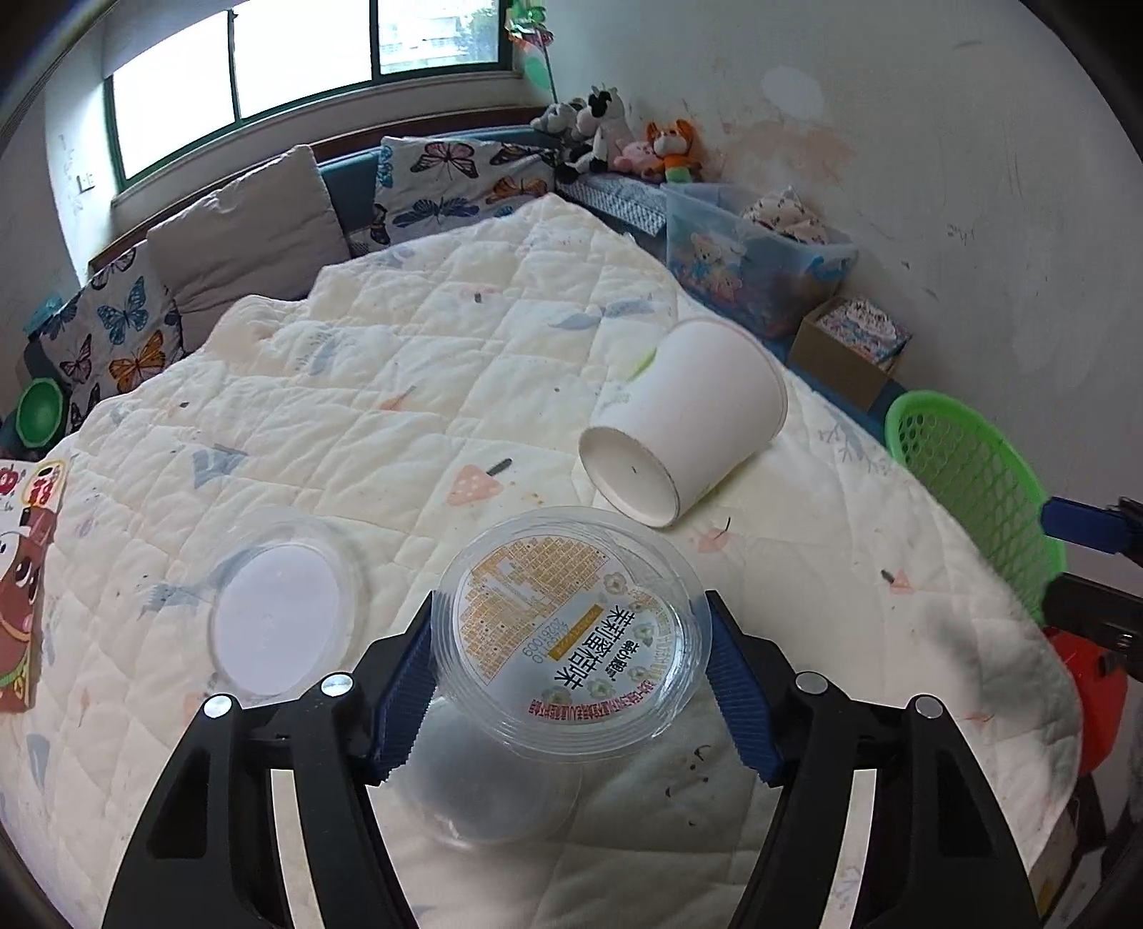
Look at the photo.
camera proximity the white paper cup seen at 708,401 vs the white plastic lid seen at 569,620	The white plastic lid
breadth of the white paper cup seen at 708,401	2.2 in
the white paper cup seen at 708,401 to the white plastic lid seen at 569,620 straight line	4.3 in
